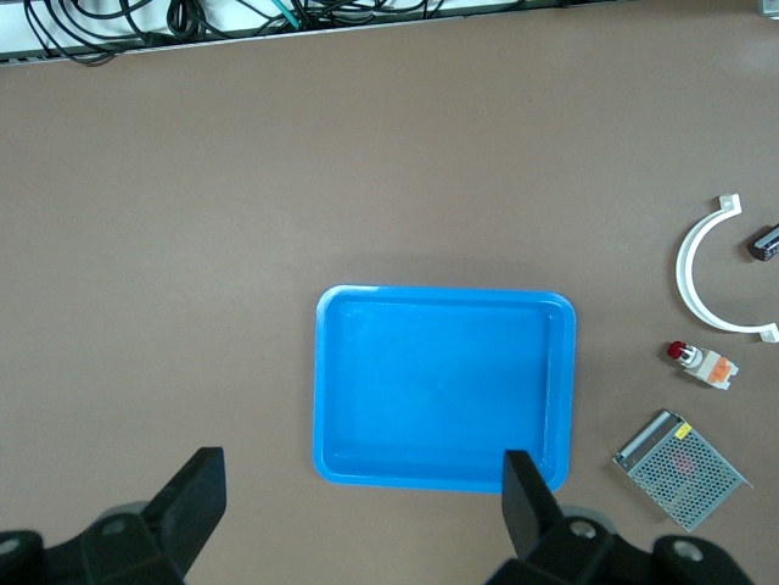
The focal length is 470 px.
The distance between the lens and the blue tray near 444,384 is 25.1 inches.
